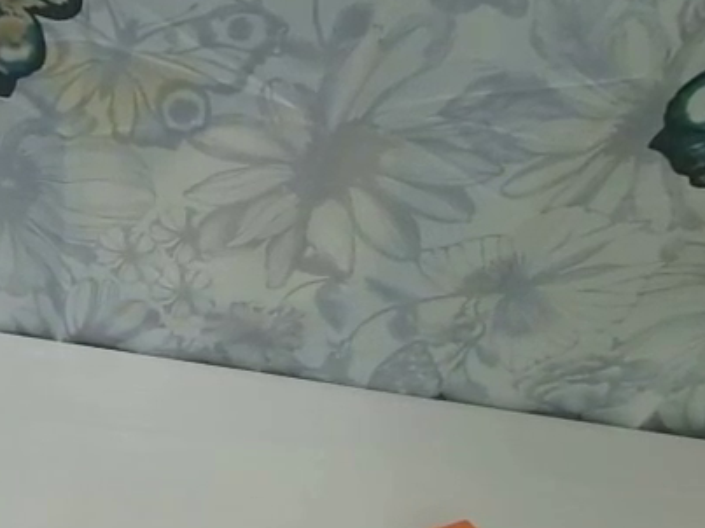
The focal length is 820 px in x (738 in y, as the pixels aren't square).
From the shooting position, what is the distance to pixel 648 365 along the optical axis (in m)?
0.80

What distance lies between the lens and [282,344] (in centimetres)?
75.0

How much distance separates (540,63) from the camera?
0.58 m

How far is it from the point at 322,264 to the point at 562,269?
181mm

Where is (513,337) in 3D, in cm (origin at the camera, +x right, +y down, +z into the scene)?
(13.0, 6.9, 75.4)

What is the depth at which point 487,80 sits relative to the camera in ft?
1.96

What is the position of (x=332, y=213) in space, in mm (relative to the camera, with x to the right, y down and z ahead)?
(-17, -45, 671)

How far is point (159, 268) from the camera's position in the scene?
0.69 m

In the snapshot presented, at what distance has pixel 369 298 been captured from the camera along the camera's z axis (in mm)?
715

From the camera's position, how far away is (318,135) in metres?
0.60

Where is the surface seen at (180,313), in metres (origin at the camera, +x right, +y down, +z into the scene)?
(-0.151, 0.049, 0.719)

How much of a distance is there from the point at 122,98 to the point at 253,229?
15.5cm

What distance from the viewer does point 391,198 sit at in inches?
25.86

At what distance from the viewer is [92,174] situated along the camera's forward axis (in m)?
0.62
